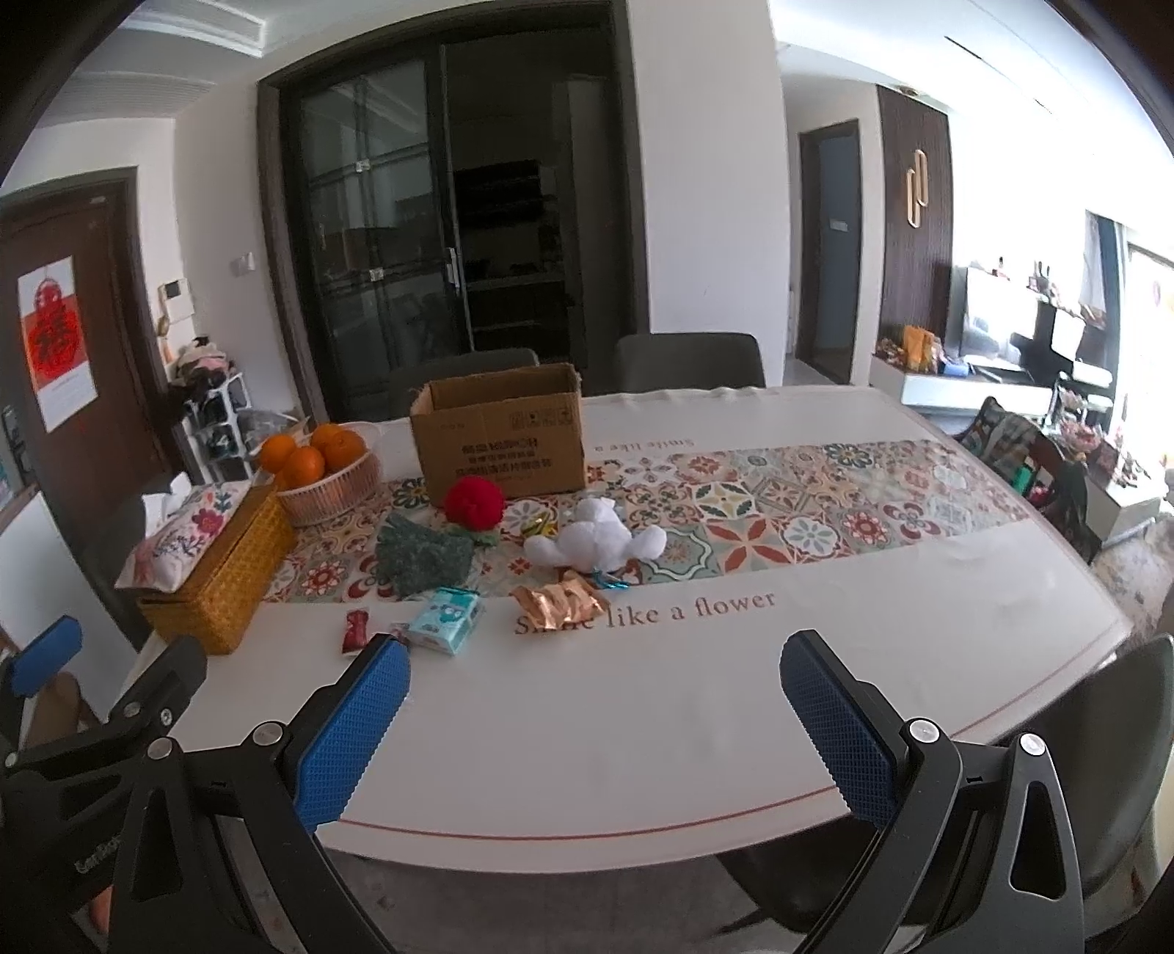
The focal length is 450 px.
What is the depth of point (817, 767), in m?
0.289
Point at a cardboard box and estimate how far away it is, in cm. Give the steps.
Position in the image: (511, 428)
Edge pixels: (416, 444), (581, 425)
Size in pixels = sqrt((581 - 416)^2 + (444 - 425)^2) = 166 px
True size: about 22.6 cm
Distance from the camera = focal length * true size / size in pixels = 450 * 22.6 / 166 = 61.3 cm
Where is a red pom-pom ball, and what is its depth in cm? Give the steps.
Position in the image: (475, 501)
Edge pixels: (449, 491), (502, 515)
Size in pixels = sqrt((502 - 449)^2 + (515 - 491)^2) = 58 px
True size: about 7.4 cm
Distance from the camera = focal length * true size / size in pixels = 450 * 7.4 / 58 = 57.4 cm
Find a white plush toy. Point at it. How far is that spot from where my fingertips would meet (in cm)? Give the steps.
Where the fingertips would meet: pixel (597, 629), depth: about 12.9 cm
White plush toy: pixel (596, 541), depth: about 48.3 cm
Ahead = object depth - fingertip depth = 48.3 - 12.9 = 35.4 cm
Right of the fingertips: about 0.2 cm
Down from the fingertips: about 0.3 cm
Straight-line distance = sqrt(ahead^2 + right^2 + down^2) = sqrt(35.4^2 + 0.2^2 + 0.3^2) = 35.4 cm
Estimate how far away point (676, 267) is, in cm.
153.9
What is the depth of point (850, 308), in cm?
294.9
